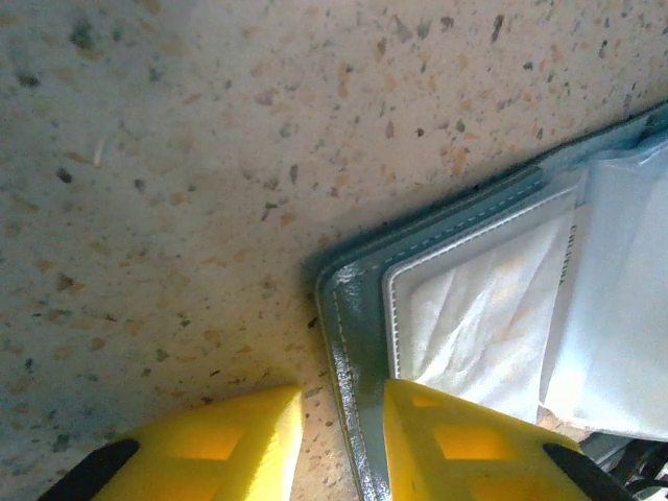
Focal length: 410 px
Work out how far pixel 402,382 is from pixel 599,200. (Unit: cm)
6.8

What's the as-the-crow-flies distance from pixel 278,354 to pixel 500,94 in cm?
6.8

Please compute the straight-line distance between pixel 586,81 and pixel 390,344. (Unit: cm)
7.5

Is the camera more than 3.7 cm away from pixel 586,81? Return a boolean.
True

